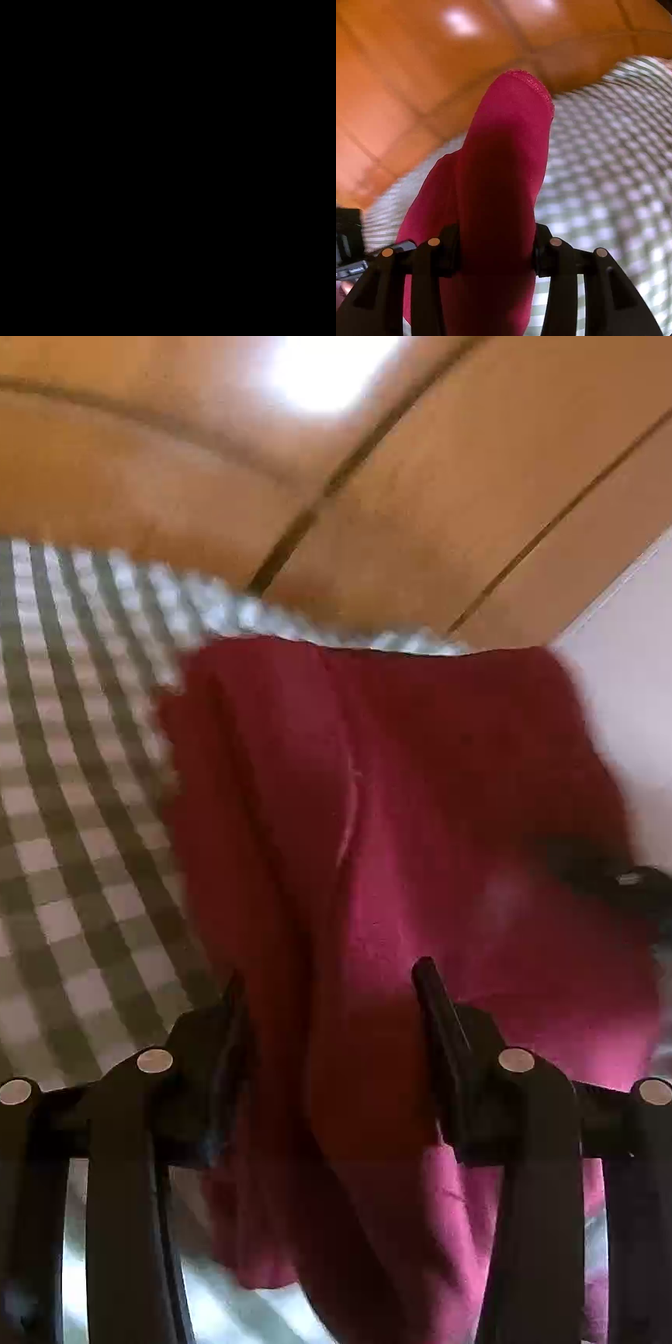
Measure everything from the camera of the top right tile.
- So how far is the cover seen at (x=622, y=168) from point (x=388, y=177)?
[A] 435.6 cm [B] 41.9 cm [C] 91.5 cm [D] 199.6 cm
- C
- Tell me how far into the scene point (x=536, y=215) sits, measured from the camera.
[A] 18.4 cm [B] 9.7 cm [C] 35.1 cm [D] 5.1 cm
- A
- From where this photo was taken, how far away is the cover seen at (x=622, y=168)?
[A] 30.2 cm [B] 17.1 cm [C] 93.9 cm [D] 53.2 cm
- B
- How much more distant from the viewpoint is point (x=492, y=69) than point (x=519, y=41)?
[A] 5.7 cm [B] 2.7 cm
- A
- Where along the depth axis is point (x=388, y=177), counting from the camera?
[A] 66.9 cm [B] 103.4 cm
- A
